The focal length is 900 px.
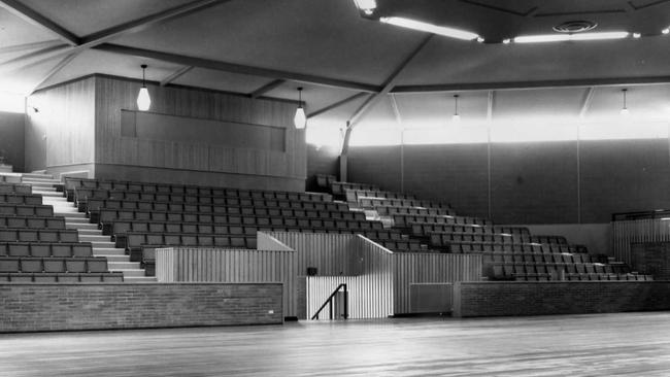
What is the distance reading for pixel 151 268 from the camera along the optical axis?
1577 centimetres

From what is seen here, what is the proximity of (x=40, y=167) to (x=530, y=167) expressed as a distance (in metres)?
12.7

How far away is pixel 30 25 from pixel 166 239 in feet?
14.9

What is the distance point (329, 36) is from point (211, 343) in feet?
29.5

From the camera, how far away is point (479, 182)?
2473cm

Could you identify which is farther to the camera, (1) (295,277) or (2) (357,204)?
(2) (357,204)

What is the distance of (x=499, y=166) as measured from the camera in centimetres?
2466

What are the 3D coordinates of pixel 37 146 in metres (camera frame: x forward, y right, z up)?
(20.91, -6.91, 0.97)

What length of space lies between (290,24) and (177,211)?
15.0ft

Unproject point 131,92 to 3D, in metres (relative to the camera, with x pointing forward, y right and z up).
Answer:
(20.19, -4.57, 2.16)

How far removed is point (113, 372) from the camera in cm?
762

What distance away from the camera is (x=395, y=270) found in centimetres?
1712

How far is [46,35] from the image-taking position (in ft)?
54.4

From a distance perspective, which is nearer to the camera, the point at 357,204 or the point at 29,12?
the point at 29,12

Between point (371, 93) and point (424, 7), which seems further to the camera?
point (371, 93)

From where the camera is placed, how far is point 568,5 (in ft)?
48.3

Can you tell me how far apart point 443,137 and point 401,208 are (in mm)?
3037

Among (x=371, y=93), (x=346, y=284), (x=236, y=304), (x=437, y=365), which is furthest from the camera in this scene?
(x=371, y=93)

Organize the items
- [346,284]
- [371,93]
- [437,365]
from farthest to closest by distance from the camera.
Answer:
1. [371,93]
2. [346,284]
3. [437,365]

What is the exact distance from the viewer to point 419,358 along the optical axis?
8.73m

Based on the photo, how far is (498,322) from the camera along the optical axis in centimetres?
1482

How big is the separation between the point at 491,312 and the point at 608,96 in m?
8.26

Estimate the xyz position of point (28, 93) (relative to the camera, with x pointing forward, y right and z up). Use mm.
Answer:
(20953, -7145, 2221)
